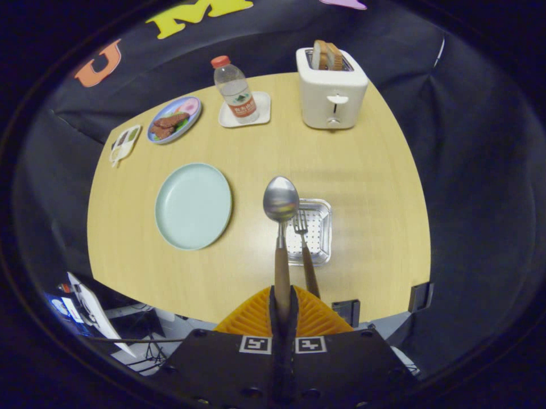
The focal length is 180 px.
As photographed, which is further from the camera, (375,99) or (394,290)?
(375,99)

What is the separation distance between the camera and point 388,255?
288 mm

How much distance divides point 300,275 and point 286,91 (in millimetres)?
542

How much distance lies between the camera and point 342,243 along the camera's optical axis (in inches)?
12.25

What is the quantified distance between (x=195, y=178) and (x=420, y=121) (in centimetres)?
95.9

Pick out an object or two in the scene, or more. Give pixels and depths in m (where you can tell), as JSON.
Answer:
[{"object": "clear water bottle", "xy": [235, 91]}, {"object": "steel spoon", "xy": [281, 200], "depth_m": 0.174}, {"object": "wooden-handled fork", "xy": [302, 230]}, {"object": "pale green plate", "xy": [193, 205], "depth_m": 0.381}, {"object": "square wire cutlery holder", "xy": [321, 211]}]

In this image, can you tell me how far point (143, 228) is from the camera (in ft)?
1.31

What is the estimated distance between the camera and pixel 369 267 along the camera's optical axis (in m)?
0.29

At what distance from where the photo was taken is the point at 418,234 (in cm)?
28.5

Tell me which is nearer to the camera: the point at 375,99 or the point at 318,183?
the point at 318,183

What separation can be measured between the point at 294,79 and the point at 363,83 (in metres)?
0.33

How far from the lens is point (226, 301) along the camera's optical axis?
0.32 m

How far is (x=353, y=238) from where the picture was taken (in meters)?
0.31

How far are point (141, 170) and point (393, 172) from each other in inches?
26.74

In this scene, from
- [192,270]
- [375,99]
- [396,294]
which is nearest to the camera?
[396,294]

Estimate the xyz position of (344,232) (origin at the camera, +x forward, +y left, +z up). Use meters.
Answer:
(0.316, -0.131, -0.058)

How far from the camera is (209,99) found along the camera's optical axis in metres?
0.48

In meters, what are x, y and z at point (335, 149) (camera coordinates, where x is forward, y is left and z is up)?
(0.364, -0.133, 0.139)
